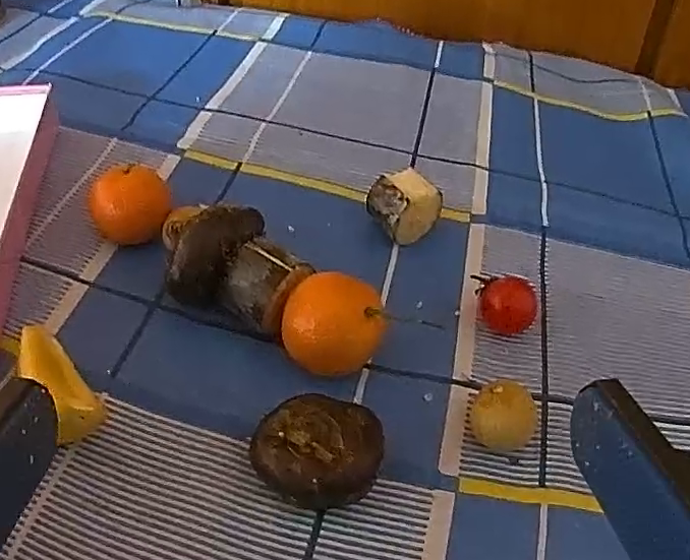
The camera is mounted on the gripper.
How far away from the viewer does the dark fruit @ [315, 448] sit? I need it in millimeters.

206 millimeters

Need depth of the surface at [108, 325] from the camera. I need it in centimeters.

25.9 centimeters

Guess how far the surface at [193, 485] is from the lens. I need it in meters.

0.213 meters

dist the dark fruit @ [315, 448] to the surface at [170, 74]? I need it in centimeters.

30.7 centimeters

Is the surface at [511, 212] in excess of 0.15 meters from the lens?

yep

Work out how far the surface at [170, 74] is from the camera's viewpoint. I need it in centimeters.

41.0 centimeters

